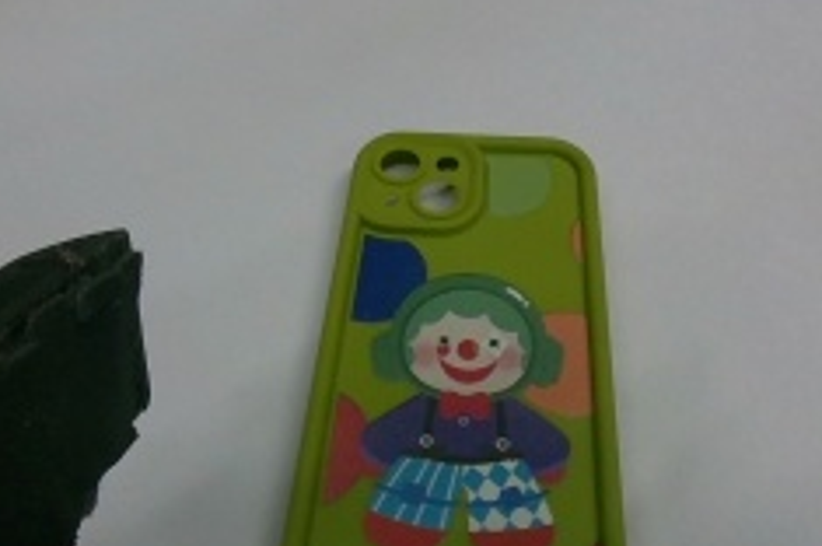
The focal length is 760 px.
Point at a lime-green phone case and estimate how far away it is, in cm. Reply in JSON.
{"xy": [456, 509], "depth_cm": 17.1}
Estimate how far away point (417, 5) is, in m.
0.31
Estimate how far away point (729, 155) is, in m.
0.26
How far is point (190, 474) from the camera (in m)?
0.19
